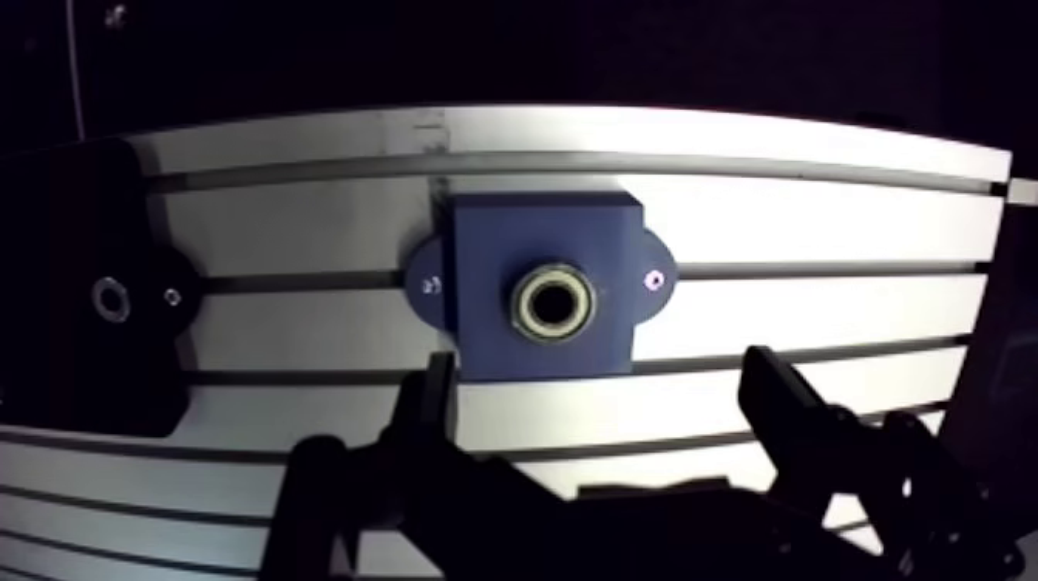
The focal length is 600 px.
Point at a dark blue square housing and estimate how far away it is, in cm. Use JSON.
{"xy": [521, 231], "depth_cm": 22.7}
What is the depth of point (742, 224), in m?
0.257
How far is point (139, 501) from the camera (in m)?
0.305
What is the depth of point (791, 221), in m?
0.257
